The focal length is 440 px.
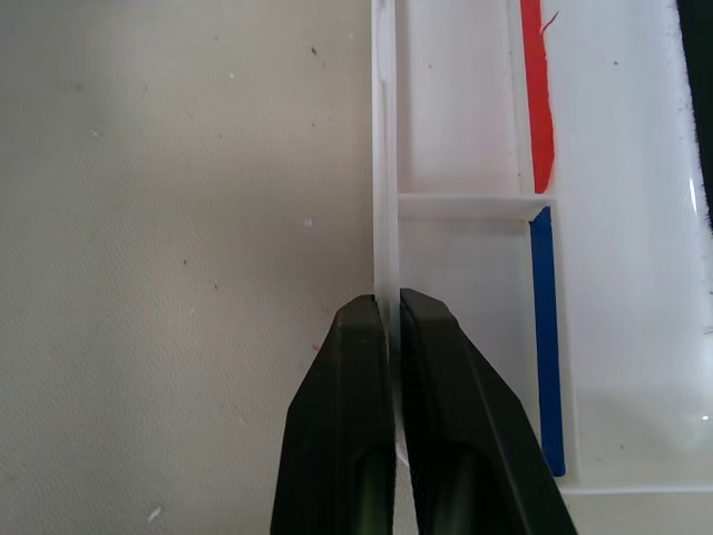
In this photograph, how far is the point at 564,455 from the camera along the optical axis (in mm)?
104

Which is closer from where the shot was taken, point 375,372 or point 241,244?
point 375,372

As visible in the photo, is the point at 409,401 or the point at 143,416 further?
the point at 143,416

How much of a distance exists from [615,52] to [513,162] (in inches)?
1.74

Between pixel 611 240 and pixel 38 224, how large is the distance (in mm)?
148

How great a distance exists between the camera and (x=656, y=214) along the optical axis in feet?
0.38

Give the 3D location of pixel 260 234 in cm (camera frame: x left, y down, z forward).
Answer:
(2.3, -0.8, 11.5)

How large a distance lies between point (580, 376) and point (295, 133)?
0.317 ft

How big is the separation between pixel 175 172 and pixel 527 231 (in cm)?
9.5

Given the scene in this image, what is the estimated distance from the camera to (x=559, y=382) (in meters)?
0.11

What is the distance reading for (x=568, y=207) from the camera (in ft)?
0.38

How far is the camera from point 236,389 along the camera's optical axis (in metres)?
0.11

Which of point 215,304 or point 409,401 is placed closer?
point 409,401

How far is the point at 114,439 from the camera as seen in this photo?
0.347ft

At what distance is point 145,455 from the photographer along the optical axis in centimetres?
10.5

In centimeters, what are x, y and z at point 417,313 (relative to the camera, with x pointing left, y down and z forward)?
(-1.2, 0.9, 8.0)

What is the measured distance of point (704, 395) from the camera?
109 millimetres

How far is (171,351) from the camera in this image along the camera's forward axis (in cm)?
11.0

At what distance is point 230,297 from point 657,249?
0.367 ft

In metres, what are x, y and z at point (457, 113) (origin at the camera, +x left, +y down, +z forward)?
(-0.029, -0.042, 0.120)

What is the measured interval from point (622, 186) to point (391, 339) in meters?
0.08
